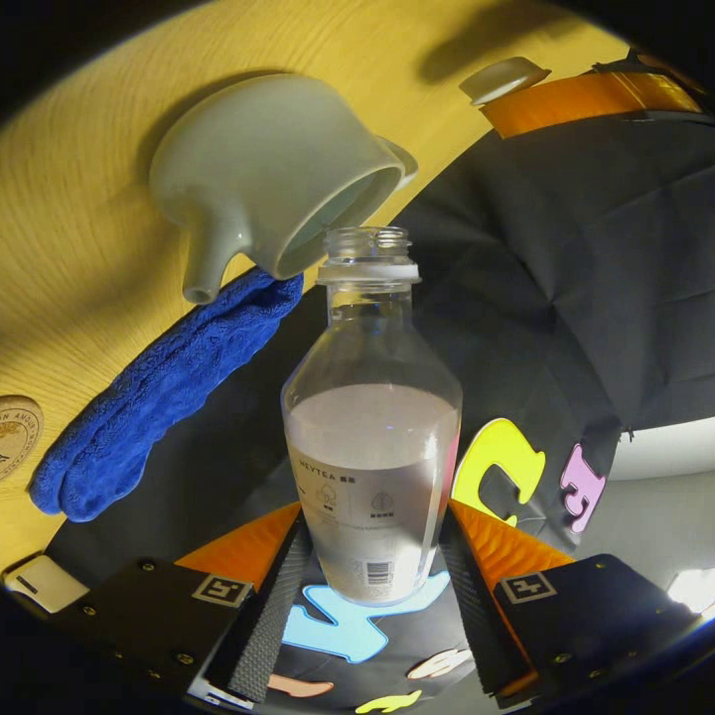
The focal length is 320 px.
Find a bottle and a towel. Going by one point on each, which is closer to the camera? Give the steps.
Bottle: pixel (372, 393), depth ≈ 8.2 cm
Towel: pixel (143, 398), depth ≈ 22.6 cm
Depths: 8.2 < 22.6
Closer: bottle
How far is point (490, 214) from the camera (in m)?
0.584
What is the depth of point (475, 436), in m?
0.663
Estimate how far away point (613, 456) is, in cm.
112.9
